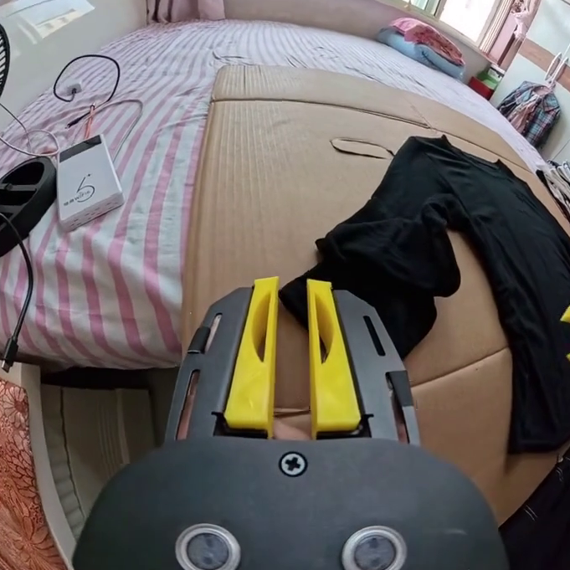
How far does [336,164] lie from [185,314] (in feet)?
1.056

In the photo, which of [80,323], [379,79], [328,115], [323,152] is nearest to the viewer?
[80,323]

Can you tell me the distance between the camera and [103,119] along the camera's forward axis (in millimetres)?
363

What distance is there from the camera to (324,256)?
0.850 feet

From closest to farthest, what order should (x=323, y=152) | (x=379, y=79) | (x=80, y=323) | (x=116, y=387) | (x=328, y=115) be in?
1. (x=80, y=323)
2. (x=323, y=152)
3. (x=328, y=115)
4. (x=116, y=387)
5. (x=379, y=79)

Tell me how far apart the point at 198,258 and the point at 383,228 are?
0.713 ft

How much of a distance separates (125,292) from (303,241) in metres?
0.219

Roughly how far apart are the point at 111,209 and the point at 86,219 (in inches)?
1.56

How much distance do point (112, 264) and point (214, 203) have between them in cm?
14.8

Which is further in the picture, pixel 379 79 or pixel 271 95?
pixel 379 79

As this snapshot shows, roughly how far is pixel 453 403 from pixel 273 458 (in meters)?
0.276

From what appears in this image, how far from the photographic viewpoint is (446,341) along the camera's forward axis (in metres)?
0.244

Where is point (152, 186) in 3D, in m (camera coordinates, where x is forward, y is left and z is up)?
(0.297, 0.195, 0.145)

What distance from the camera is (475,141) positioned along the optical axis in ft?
1.869

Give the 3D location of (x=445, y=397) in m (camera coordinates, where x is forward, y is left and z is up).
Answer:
(0.216, -0.185, -0.130)

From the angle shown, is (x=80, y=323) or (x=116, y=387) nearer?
(x=80, y=323)

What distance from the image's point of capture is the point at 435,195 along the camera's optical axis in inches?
13.82

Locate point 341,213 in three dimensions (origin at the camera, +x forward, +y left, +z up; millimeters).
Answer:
(306, -76, 97)

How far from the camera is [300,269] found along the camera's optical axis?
0.258m

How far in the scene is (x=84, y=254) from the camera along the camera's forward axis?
228 millimetres

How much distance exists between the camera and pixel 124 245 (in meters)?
0.244

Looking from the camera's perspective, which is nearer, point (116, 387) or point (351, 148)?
point (351, 148)

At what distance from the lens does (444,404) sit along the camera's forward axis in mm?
212
